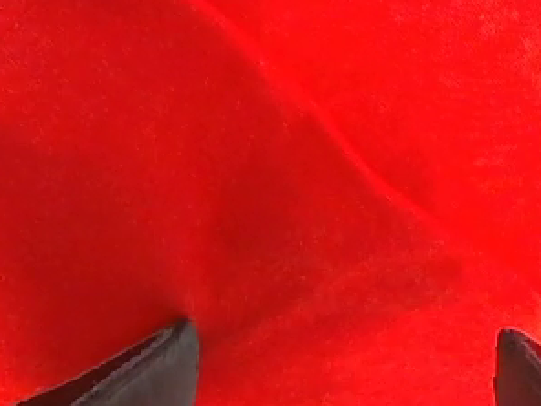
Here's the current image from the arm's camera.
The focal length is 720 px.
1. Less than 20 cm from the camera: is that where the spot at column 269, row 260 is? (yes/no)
Yes
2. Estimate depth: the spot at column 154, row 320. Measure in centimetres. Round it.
Approximately 15 cm
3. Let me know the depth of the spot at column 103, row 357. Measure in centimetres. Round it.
Approximately 15 cm
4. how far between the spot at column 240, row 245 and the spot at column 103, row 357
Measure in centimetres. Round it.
Approximately 4 cm
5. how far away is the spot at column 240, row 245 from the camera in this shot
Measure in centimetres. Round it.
Approximately 14 cm
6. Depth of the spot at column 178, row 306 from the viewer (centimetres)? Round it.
Approximately 15 cm
